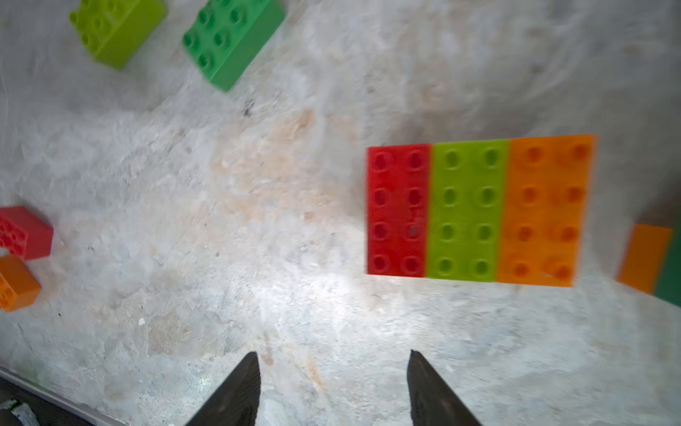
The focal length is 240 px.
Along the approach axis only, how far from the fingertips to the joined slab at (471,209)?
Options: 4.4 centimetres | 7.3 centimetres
4.4 centimetres
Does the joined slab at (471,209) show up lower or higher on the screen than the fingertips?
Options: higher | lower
higher
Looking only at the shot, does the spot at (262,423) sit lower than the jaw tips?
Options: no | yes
yes
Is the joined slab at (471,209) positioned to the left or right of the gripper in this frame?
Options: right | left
right
